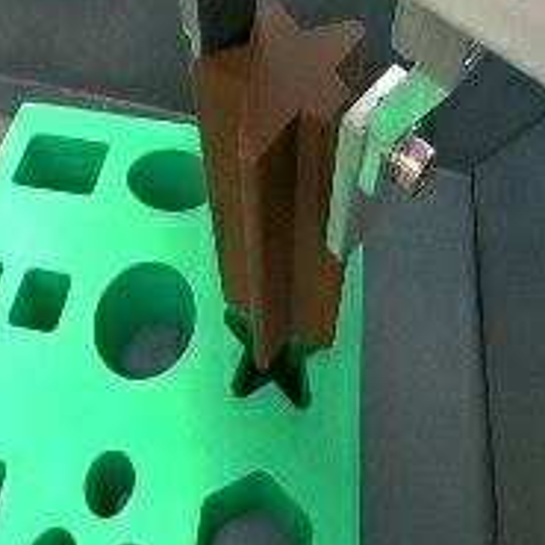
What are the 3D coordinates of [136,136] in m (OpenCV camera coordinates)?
(-0.088, -0.066, 0.294)

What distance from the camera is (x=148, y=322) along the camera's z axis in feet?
0.934

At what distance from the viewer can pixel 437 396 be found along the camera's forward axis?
282 mm

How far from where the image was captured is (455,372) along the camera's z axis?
28.9cm

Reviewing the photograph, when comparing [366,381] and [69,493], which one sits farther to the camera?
[366,381]

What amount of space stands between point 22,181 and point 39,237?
0.161 ft

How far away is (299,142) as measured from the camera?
0.127 meters

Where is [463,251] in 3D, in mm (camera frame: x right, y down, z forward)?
(137, -11, 330)

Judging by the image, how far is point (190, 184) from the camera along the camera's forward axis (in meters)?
0.308

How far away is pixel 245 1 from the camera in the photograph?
0.137m

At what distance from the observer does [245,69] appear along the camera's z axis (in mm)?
133

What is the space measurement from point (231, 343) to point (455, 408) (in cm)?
14.2

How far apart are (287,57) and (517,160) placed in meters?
0.258

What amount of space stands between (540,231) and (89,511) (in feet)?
0.930

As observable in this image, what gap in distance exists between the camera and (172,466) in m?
0.207

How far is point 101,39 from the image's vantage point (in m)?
0.360

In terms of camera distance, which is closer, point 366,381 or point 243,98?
point 243,98

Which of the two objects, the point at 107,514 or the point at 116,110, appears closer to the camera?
the point at 107,514

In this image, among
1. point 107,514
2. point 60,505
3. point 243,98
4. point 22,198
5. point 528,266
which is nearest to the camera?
point 243,98

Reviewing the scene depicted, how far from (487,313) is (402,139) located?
22.5 cm

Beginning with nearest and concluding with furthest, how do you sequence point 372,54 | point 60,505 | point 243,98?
point 243,98 < point 60,505 < point 372,54

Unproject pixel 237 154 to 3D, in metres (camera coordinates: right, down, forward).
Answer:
(-0.011, -0.027, 0.142)

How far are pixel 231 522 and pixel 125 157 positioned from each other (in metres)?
0.174
